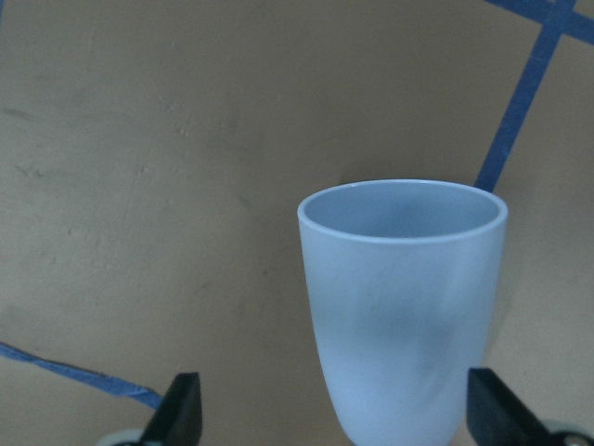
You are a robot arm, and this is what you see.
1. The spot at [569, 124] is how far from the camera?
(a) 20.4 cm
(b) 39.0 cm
(a) 20.4 cm
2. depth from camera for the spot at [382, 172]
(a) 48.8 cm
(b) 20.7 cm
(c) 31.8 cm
(b) 20.7 cm
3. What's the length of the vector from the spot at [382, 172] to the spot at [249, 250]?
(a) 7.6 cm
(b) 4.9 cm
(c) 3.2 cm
(a) 7.6 cm
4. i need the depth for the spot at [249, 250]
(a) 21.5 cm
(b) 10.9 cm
(a) 21.5 cm
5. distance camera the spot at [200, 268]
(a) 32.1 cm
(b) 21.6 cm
(b) 21.6 cm
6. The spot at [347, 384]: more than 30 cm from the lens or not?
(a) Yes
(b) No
(b) No
